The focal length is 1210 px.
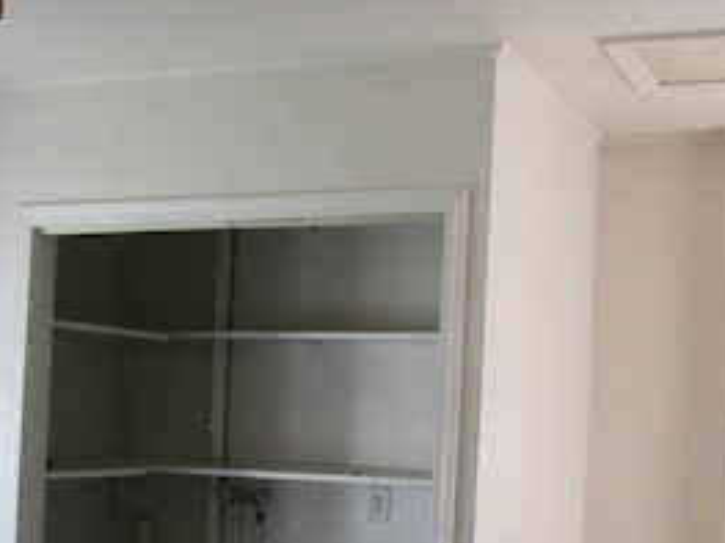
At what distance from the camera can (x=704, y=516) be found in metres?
3.64

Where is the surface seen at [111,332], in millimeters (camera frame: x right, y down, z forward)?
(-775, 195, 3852)

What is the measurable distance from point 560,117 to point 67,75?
1.38 metres

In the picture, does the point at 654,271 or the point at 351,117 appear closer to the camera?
the point at 351,117

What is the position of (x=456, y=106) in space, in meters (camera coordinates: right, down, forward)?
(0.23, -0.40, 3.01)

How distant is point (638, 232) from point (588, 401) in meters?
0.56

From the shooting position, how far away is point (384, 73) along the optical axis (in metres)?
3.11

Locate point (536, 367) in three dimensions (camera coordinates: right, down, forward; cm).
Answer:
(48, 27, 330)

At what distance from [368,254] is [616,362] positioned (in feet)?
3.03

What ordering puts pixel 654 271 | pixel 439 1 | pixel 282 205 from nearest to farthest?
pixel 439 1, pixel 282 205, pixel 654 271

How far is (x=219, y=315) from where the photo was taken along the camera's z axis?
4.31 meters

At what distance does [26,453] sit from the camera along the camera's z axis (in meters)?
3.44

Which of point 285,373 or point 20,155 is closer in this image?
point 20,155

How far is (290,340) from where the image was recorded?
4143mm

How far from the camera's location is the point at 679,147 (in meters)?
3.81

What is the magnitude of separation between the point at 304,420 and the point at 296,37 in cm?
157

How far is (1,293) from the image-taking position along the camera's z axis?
11.6 feet

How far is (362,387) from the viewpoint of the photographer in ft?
13.3

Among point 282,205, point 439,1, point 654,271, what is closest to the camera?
point 439,1

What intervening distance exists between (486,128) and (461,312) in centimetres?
45

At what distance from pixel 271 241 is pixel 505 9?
70.4 inches

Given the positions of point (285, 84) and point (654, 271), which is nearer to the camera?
point (285, 84)

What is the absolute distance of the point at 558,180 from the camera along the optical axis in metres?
3.49
